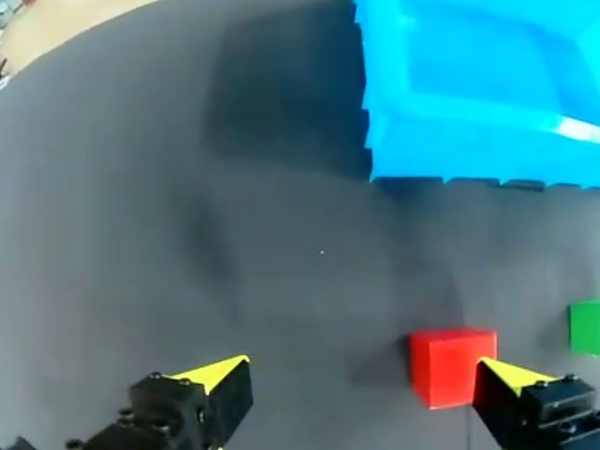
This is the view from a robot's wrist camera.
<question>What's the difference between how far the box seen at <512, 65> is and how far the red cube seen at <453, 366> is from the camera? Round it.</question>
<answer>Around 2in.</answer>
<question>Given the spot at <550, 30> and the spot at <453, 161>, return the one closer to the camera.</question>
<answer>The spot at <453, 161>.</answer>
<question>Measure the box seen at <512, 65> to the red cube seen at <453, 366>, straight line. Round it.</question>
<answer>Around 8in.</answer>
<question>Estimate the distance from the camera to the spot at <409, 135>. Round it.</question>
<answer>Around 4in.</answer>
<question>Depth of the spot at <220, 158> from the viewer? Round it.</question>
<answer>Around 6in.</answer>
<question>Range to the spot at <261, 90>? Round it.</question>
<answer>Around 7in.</answer>
